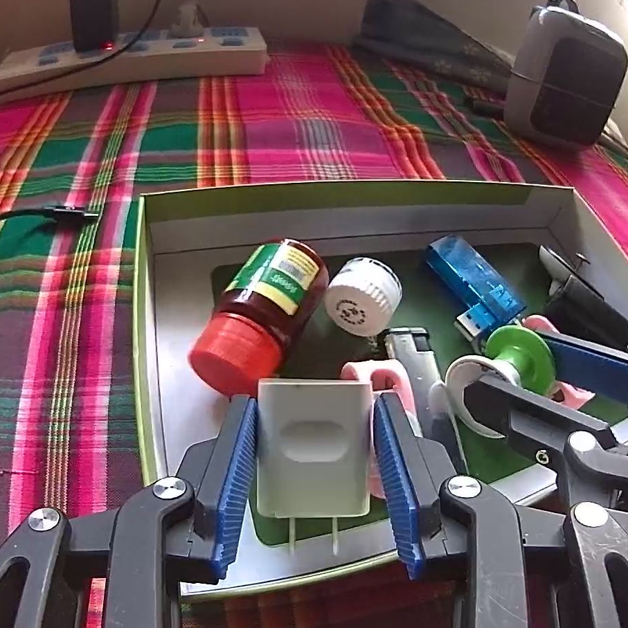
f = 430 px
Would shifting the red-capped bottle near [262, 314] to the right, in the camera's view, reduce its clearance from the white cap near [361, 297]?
yes
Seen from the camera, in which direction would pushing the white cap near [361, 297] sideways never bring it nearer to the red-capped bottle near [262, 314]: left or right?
right
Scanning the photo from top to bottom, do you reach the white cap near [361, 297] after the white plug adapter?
no
